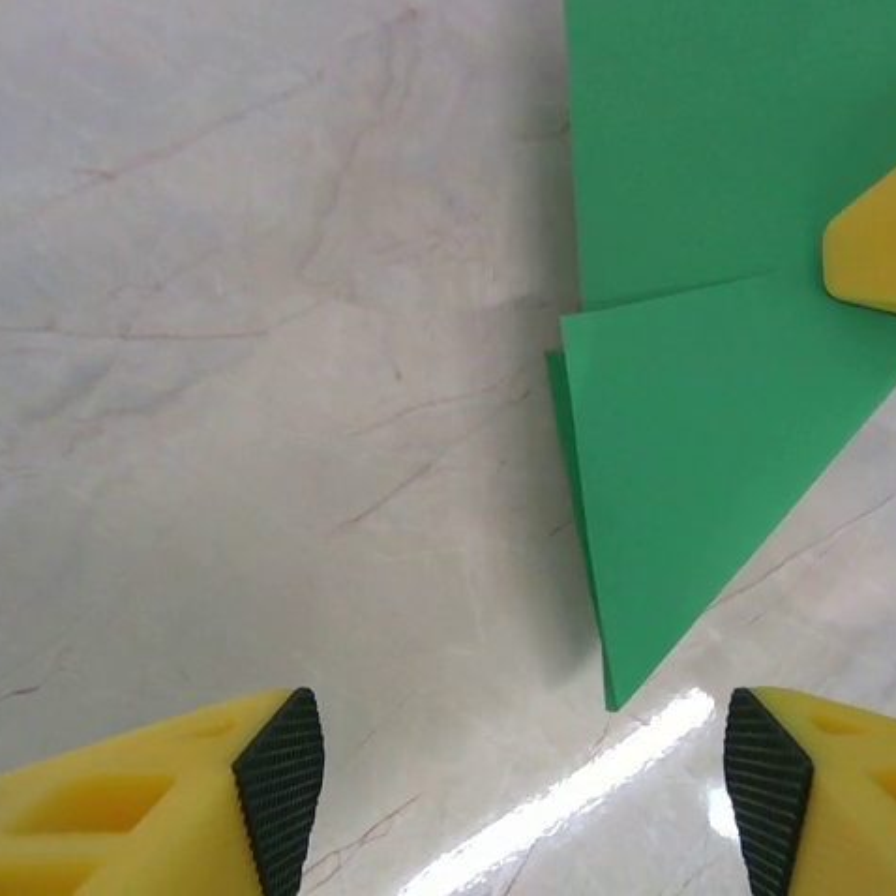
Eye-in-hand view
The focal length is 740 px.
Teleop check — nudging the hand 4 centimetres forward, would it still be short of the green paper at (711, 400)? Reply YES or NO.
YES

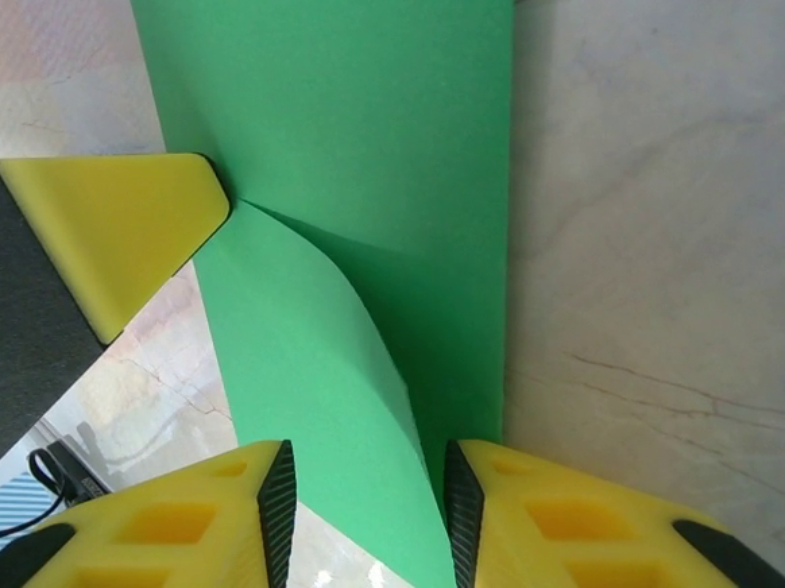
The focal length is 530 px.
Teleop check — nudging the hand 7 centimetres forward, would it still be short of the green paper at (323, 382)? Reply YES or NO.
NO

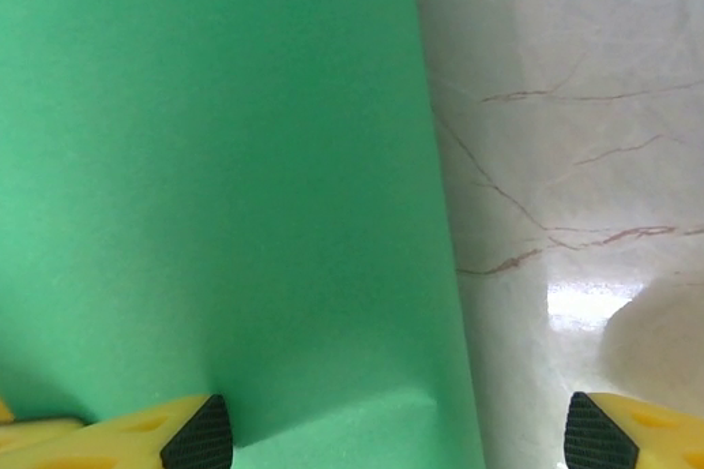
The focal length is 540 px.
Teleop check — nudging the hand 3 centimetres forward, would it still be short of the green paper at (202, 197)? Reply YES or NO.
NO

